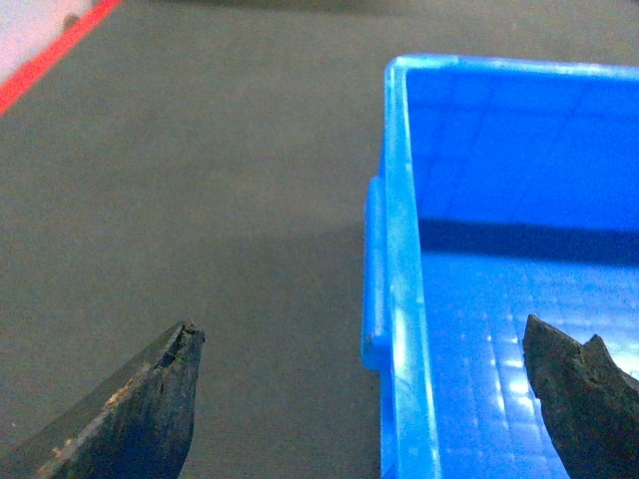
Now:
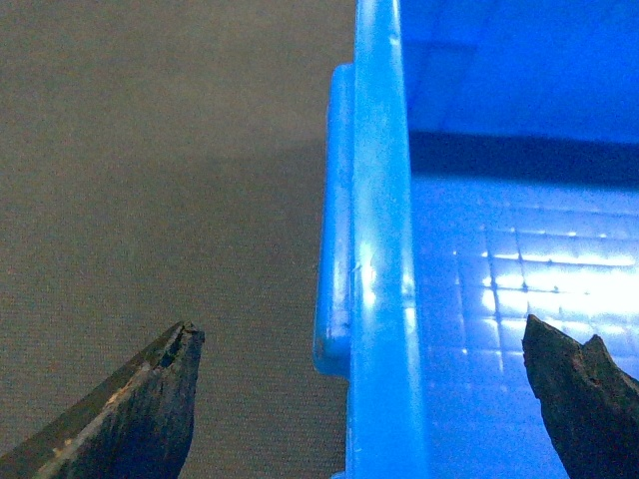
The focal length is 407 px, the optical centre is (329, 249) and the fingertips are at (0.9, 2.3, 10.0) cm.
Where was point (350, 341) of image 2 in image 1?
[388, 337]
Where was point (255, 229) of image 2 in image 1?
[300, 292]
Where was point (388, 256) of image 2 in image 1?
[411, 285]
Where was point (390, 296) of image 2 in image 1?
[411, 305]
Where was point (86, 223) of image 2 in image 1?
[168, 285]
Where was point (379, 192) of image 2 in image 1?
[406, 250]
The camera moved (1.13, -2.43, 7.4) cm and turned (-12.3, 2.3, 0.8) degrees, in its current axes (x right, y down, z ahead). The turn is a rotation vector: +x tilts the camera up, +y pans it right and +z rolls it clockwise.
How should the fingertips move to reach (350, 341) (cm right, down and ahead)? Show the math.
Match in image 1: (388, 337)
Lens distortion: small
Without the rotation = (388, 337) rotated by (12.3, -2.3, -0.8) degrees = (371, 247)
Shift in y = 247 - 341 = -94 px
Pixels from centre = 247 - 249 = -2 px
Depth = (focal length * move down - pixels from centre * move ahead) / shift = (407 * (-2.43) - (-2) * 7.4) / (-94) = (-989.01 - (-14.8)) / (-94) = -974.21 / (-94) = 10.4 cm
Right of the camera = (x - centre x) * depth / focal length = (350 - 329) * 10.4 / 407 = 0.5 cm
Down from the camera = (y - centre y) * depth / focal length = (341 - 249) * 10.4 / 407 = 2.4 cm
From the fingertips = (right, down, depth) - fingertips = (0.5, 2.4, 10.4) - (0.9, 2.3, 10.0) = (-0.4, 0.1, 0.4) cm
Between the fingers? yes
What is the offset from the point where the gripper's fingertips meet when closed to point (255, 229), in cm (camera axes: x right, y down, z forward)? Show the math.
Match in image 1: (300, 292)
Lens distortion: small
Without the rotation = (300, 292) rotated by (12.3, -2.3, -0.8) degrees = (283, 205)
Shift in x = 283 - 255 = 28 px
Pixels from centre = 283 - 329 = -46 px
Depth = (focal length * move right - pixels from centre * move ahead) / shift = (407 * 1.13 - (-46) * 7.4) / 28 = (459.91 - (-340.4)) / 28 = 800.31 / 28 = 28.6 cm
Right of the camera = (x - centre x) * depth / focal length = (255 - 329) * 28.6 / 407 = -5.2 cm
Down from the camera = (y - centre y) * depth / focal length = (229 - 249) * 28.6 / 407 = -1.4 cm
From the fingertips = (right, down, depth) - fingertips = (-5.2, -1.4, 28.6) - (0.9, 2.3, 10.0) = (-6.1, -3.7, 18.6) cm
Between the fingers? no
